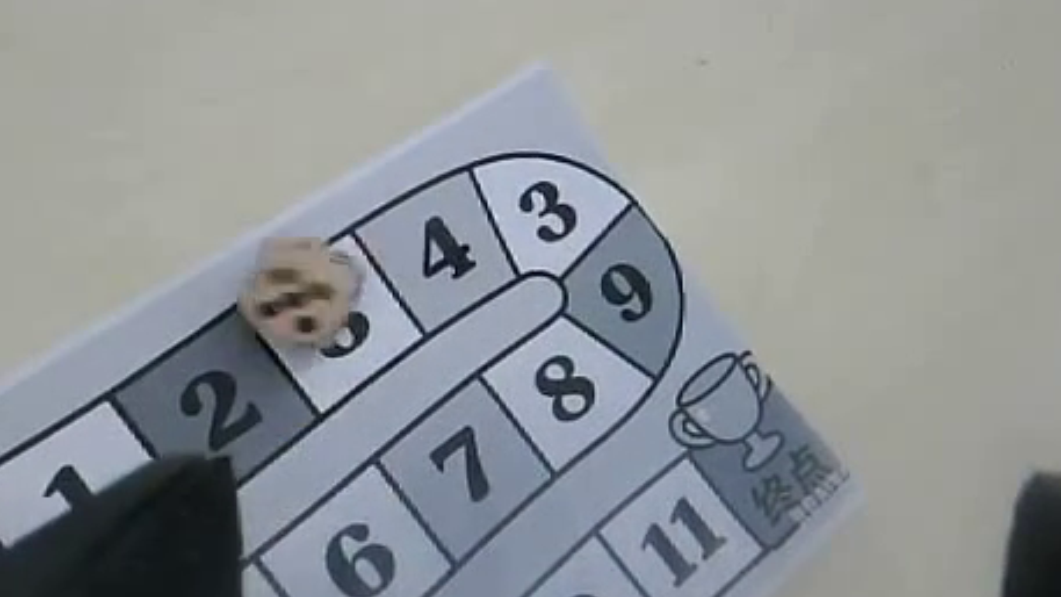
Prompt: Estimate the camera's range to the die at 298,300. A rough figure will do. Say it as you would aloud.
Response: Thirty-seven centimetres.

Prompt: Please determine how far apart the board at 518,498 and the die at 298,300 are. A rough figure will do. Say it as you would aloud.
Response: Ten centimetres.

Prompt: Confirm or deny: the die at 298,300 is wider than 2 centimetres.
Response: Yes.

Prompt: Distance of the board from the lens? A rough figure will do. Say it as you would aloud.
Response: Thirty-nine centimetres.

